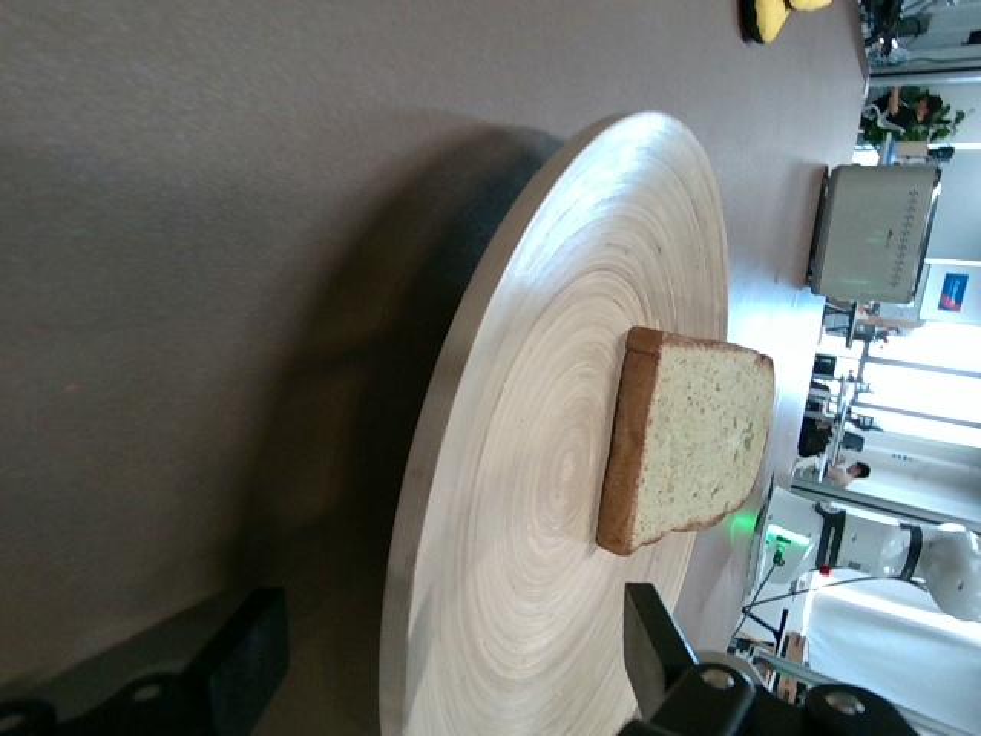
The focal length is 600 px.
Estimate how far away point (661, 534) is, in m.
0.321
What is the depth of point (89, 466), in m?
0.108
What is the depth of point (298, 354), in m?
0.145
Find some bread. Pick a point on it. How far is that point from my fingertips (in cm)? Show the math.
Where the fingertips would meet: pixel (458, 599), depth ≈ 16.4 cm
Bread: pixel (693, 414), depth ≈ 31.8 cm
Ahead = object depth - fingertip depth = 31.8 - 16.4 = 15.4 cm
Right of the fingertips ≈ 11.7 cm
Down from the fingertips ≈ -4.1 cm
Distance = √(ahead² + right² + down²) = √(15.4² + 11.7² + (-4.1)²) = 19.8 cm
